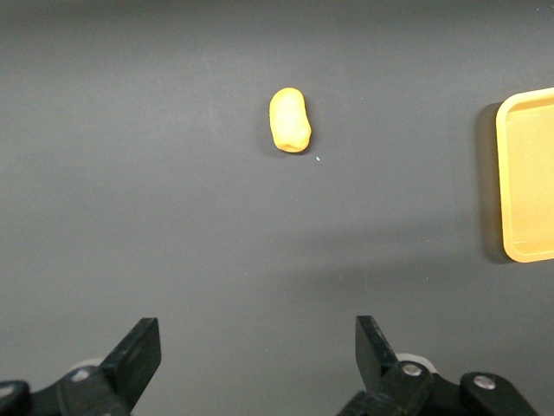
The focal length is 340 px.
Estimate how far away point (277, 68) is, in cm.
51.7
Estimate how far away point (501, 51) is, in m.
0.509
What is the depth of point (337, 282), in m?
0.571
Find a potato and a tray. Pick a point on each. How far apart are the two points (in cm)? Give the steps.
Potato: at (289, 123), depth ~ 48.1 cm
Tray: at (525, 114), depth ~ 52.1 cm
Difference in the image plane ~ 37.3 cm
Depth difference = 52.1 - 48.1 = 4.0 cm
Distance = sqrt(difference in the image plane**2 + depth difference**2) = sqrt(37.3**2 + 4.0**2) = 37.5 cm
